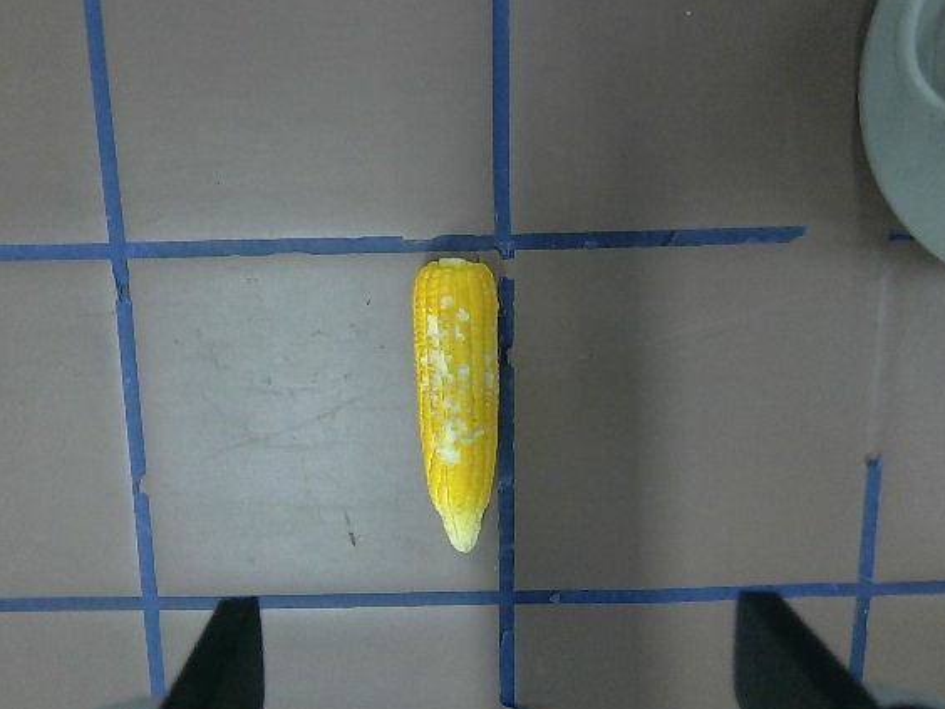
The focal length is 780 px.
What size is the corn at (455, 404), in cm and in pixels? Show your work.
True span ≈ 17.8 cm
Endpoints: (455, 258), (455, 547)
Span in the image = 547 - 258 = 289 px
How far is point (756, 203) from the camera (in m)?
0.470
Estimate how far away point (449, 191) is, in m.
0.469
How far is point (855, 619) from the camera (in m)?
0.522
